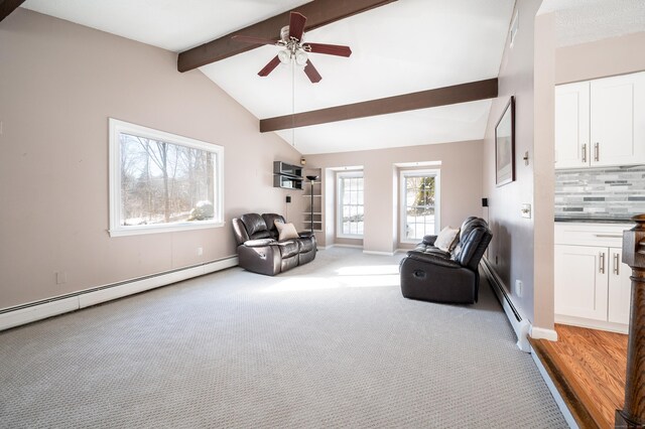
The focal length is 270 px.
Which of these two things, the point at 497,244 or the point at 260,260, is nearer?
the point at 497,244

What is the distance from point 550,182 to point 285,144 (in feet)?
18.6

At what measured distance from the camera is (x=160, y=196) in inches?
156

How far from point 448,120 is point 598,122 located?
2789 millimetres

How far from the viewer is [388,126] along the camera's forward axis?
5559 millimetres

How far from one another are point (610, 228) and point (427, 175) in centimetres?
449

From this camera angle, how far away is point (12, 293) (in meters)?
2.61

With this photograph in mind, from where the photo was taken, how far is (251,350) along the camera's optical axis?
2.15 meters

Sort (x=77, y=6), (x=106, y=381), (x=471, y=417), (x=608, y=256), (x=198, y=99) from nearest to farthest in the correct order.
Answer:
1. (x=471, y=417)
2. (x=106, y=381)
3. (x=608, y=256)
4. (x=77, y=6)
5. (x=198, y=99)

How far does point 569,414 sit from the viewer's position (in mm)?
1396

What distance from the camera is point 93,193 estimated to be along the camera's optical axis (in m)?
3.19

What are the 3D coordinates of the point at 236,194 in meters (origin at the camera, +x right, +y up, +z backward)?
(-1.71, 0.39, -5.29)

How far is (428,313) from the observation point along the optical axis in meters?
2.91

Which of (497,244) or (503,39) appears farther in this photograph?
(497,244)

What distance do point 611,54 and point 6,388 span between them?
5.29 meters

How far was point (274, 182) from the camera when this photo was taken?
6309 mm

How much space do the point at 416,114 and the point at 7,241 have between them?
5.81m

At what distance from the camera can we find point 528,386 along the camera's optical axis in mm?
1729

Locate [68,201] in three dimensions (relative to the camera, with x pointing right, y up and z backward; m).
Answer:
(-2.85, 0.14, -2.99)

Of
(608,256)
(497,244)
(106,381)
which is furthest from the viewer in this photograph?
(497,244)

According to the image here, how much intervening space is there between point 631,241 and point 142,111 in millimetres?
4768

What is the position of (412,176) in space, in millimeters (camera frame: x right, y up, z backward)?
(2317, 971, -6844)
